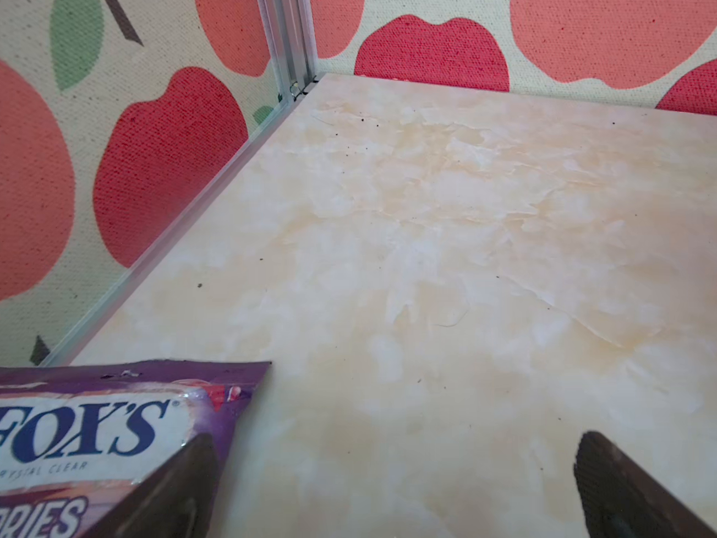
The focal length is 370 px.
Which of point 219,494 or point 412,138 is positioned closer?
point 219,494

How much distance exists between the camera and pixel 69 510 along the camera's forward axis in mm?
141

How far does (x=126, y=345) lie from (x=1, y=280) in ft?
0.295

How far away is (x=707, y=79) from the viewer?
0.316m

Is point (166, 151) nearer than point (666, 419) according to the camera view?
No

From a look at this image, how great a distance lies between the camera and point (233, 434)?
168 mm

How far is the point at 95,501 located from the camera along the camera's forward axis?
0.142 m

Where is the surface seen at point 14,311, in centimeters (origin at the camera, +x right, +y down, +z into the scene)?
(-20.2, 2.2, 24.6)

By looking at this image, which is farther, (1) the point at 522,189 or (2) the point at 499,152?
(2) the point at 499,152

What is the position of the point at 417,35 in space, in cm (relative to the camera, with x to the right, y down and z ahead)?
(6.6, -24.3, 38.7)

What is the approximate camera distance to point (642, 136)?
288 millimetres

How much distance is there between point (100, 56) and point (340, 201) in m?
0.179

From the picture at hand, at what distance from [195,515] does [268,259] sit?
16.2 cm

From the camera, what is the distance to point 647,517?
0.220 feet

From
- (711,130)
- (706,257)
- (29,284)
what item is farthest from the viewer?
(711,130)

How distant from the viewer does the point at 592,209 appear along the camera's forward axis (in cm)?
24.1

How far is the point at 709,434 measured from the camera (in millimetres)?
152

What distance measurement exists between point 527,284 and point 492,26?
0.941 ft

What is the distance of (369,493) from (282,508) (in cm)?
3.5

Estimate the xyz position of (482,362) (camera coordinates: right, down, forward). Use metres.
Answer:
(0.063, 0.044, 0.185)

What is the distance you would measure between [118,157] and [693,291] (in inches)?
15.18

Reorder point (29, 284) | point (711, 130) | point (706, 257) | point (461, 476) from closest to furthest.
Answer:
point (461, 476) < point (706, 257) < point (29, 284) < point (711, 130)

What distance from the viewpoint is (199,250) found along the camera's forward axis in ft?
0.830
